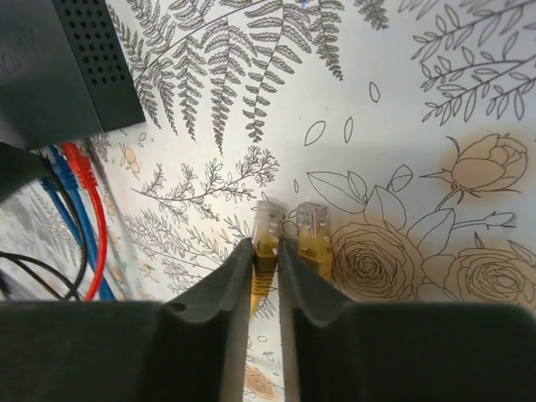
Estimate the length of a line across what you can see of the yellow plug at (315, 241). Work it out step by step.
Physical span: about 1.3 cm
Edges: (298, 242), (329, 241)
Span in pixels = sqrt((329 - 298)^2 + (242 - 241)^2) = 31 px
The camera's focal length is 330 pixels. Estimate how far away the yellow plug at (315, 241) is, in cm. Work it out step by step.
Distance from the camera = focal length * physical span / span in pixels = 330 * 1.3 / 31 = 13.8 cm
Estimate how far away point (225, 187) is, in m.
0.161
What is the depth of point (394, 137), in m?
0.106
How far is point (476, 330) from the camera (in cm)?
3.2
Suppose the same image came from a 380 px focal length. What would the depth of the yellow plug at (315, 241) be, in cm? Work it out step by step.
Distance from the camera = focal length * physical span / span in pixels = 380 * 1.3 / 31 = 15.9 cm
